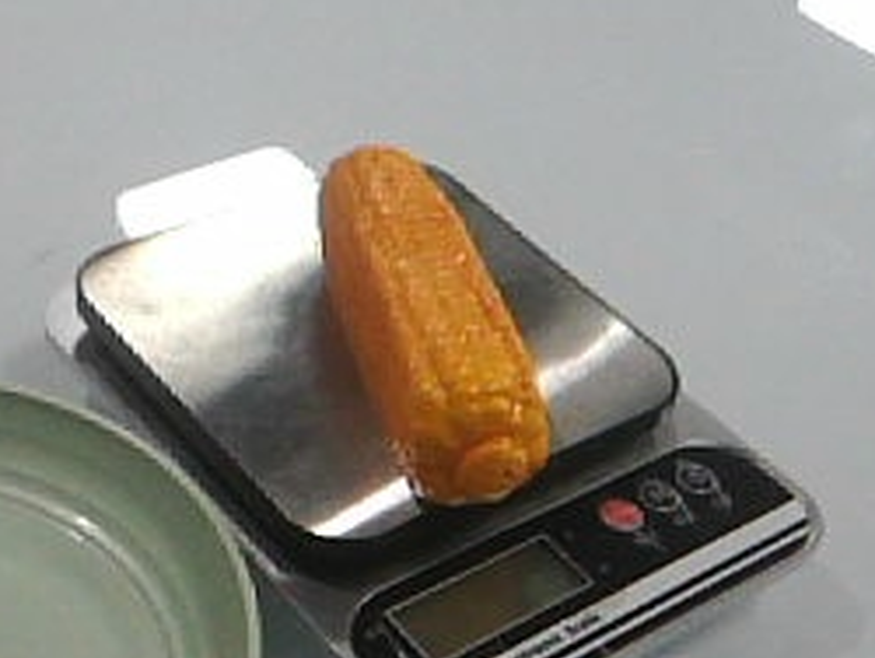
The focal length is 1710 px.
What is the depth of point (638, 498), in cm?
47.4
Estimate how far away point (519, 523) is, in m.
0.460
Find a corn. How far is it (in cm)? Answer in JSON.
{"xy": [435, 341], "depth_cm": 43.0}
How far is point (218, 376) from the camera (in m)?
0.472
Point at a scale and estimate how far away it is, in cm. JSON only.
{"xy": [474, 617], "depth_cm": 43.5}
